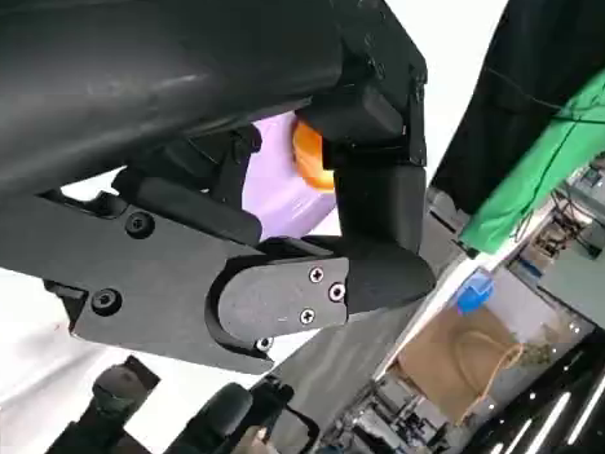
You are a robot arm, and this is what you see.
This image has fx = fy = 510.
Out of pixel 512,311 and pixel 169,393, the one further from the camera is pixel 512,311.
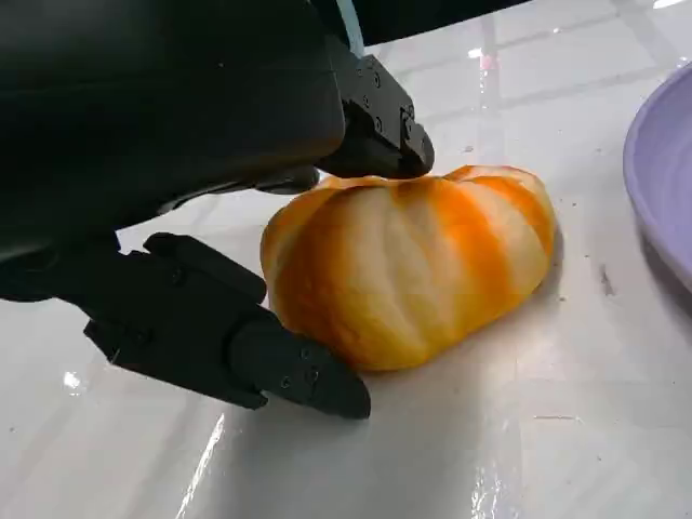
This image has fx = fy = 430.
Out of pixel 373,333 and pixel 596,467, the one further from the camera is pixel 373,333.
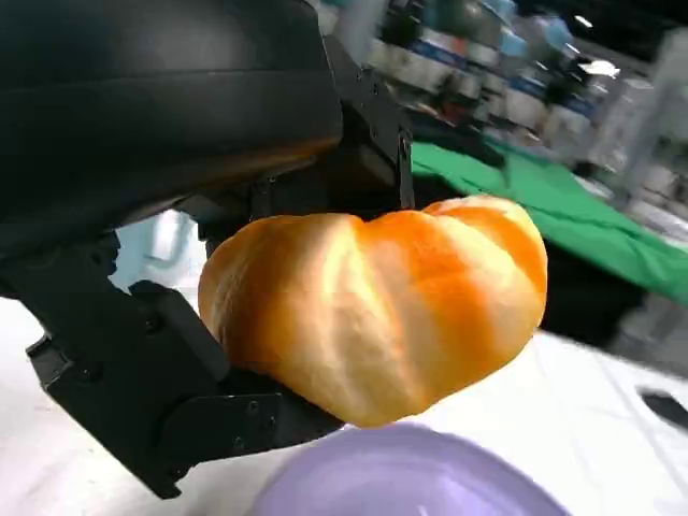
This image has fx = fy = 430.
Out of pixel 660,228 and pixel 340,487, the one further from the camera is pixel 660,228.
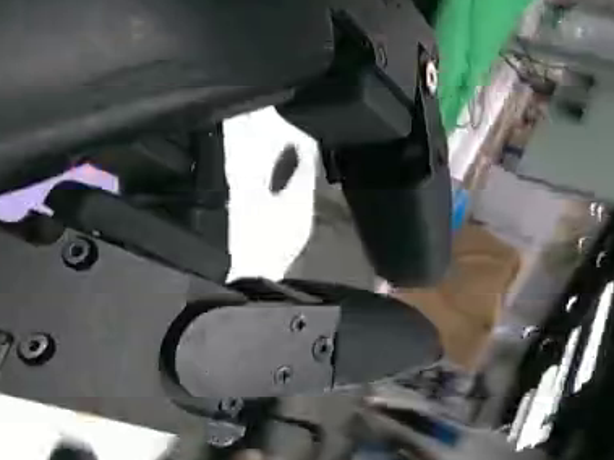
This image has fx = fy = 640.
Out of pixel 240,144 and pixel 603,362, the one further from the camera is pixel 603,362.
